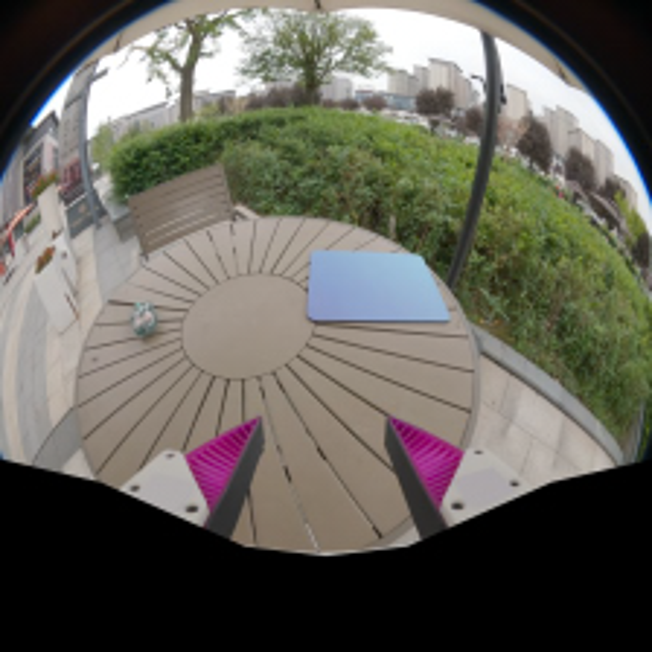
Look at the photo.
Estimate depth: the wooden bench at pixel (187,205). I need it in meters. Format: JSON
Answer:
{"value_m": 0.931}
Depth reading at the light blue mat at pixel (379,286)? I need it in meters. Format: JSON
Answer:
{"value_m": 0.491}
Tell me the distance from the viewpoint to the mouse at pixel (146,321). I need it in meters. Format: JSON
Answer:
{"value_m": 0.387}
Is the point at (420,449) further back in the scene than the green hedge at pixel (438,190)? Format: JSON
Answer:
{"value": false}
